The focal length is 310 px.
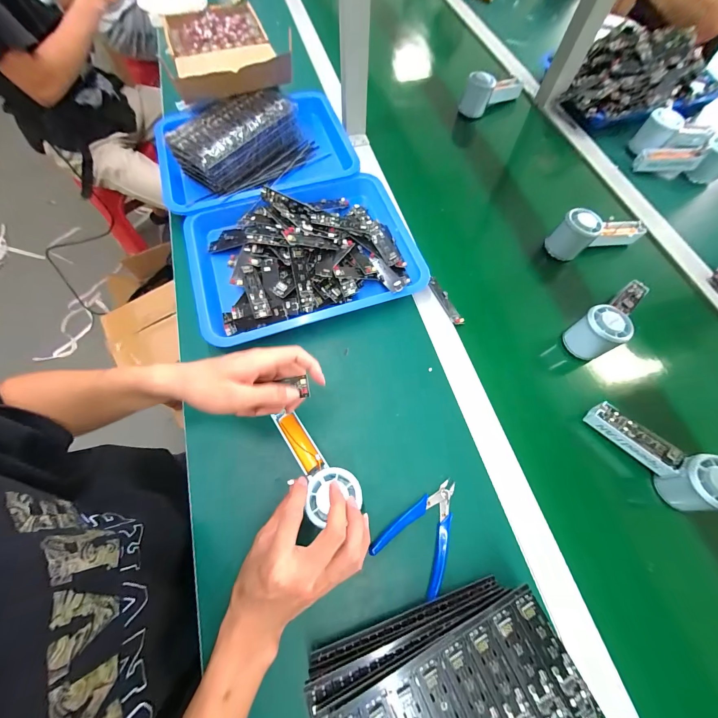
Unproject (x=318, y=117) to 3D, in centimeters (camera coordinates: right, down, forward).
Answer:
(-8.4, -50.5, 64.8)

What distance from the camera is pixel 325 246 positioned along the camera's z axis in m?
0.46

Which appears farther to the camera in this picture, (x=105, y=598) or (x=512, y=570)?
(x=512, y=570)

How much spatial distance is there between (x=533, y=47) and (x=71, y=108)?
4.078 feet

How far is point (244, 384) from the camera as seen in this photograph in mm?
290

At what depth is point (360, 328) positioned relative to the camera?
0.44 metres

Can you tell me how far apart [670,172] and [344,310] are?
71.4 centimetres

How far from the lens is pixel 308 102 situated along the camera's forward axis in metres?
0.63

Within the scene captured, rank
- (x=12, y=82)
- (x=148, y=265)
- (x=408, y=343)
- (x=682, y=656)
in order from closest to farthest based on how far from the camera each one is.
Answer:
(x=408, y=343) < (x=682, y=656) < (x=12, y=82) < (x=148, y=265)

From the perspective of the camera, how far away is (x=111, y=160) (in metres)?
0.93

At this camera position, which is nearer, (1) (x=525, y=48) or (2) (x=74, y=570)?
(2) (x=74, y=570)

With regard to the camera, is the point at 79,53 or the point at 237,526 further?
the point at 79,53

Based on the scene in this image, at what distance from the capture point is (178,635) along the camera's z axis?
287mm

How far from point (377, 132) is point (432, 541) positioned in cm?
83.7

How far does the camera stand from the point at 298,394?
1.050ft

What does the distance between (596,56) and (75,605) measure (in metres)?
1.13

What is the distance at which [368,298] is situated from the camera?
0.44 metres

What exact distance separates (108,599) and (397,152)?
36.01 inches

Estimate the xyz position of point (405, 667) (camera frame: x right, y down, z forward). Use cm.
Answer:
(3.9, 25.8, 26.0)

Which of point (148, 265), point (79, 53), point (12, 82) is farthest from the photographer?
point (148, 265)

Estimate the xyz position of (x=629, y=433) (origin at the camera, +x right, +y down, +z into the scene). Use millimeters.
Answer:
(324, 90, 372)

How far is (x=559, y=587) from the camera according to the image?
328 millimetres

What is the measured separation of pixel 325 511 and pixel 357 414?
0.14m
